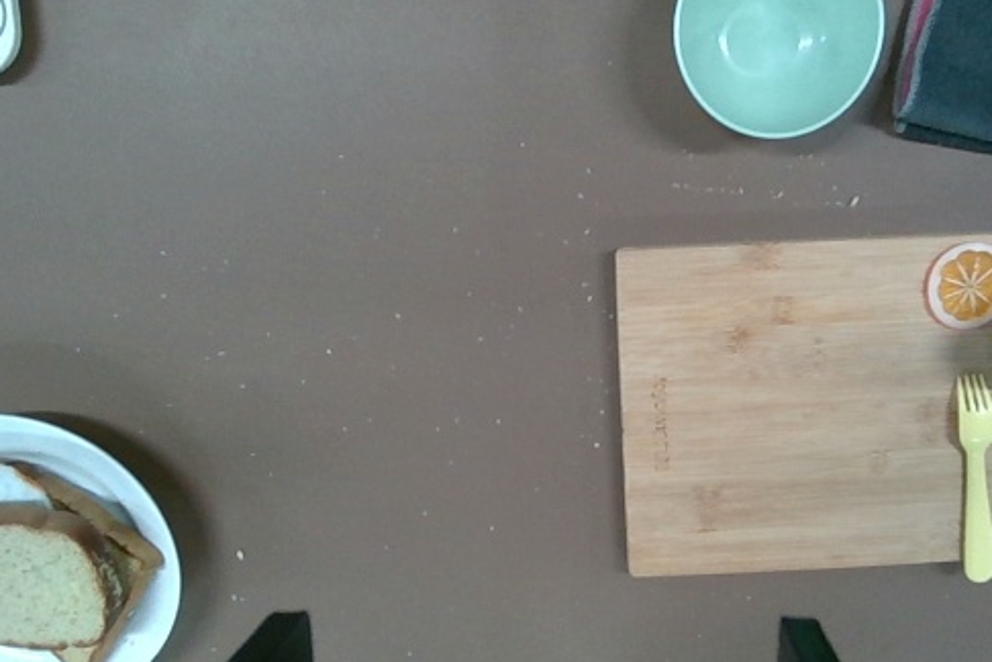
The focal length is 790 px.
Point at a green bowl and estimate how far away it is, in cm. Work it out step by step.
Pixel: (778, 19)
Opposite edges: (674, 26), (882, 26)
Size in pixels = 882 - 674 = 208 px
True size ≈ 11.8 cm
Depth = focal length * true size / size in pixels = 790 * 11.8 / 208 = 44.8 cm
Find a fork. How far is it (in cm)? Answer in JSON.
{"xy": [978, 426], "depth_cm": 53.2}
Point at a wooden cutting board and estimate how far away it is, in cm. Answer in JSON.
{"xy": [788, 370], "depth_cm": 53.3}
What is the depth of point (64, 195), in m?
0.52
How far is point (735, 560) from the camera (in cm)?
56.8
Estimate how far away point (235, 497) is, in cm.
57.1
